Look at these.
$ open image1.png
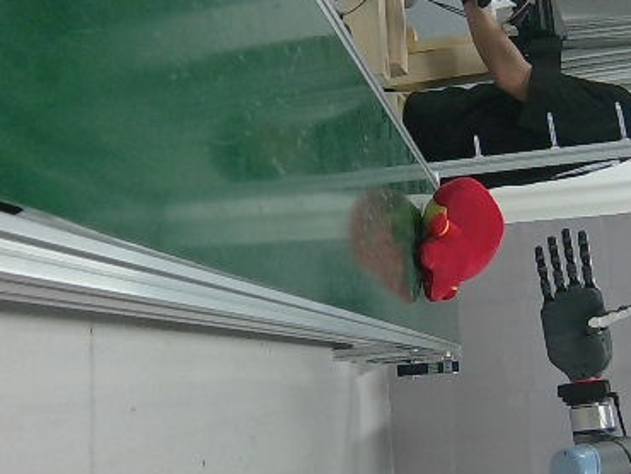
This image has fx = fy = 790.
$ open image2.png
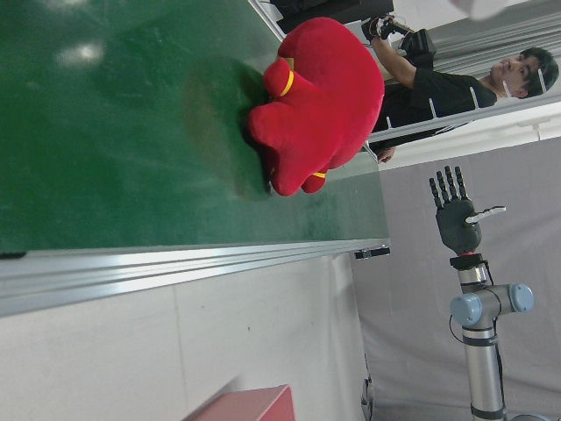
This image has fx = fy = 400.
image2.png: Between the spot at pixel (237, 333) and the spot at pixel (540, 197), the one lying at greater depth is the spot at pixel (540, 197).
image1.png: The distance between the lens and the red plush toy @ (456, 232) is 107.8 cm.
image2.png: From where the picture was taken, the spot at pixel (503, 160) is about 145.7 cm away.
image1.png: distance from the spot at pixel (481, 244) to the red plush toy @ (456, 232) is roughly 4.9 cm
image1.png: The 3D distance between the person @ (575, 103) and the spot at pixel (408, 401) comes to 81.9 cm.
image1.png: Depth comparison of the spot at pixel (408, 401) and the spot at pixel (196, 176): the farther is the spot at pixel (408, 401).
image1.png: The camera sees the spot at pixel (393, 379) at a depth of 175.5 cm.
